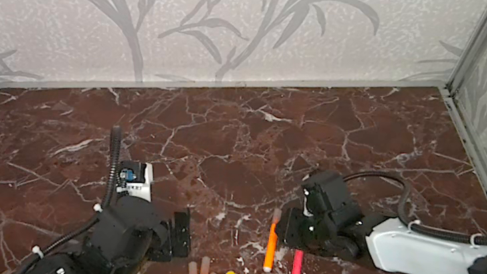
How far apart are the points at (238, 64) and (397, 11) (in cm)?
38.8
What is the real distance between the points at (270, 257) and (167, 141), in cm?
35.8
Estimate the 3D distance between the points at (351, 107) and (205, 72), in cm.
37.2
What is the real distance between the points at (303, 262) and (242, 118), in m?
0.380
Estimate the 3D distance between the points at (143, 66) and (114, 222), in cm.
73.3
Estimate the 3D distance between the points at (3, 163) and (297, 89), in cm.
71.8
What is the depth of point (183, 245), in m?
0.705
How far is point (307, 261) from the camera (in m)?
0.943
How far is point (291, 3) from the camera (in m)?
1.104
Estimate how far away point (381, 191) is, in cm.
105.3
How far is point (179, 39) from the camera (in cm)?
117.7
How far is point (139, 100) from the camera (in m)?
1.216
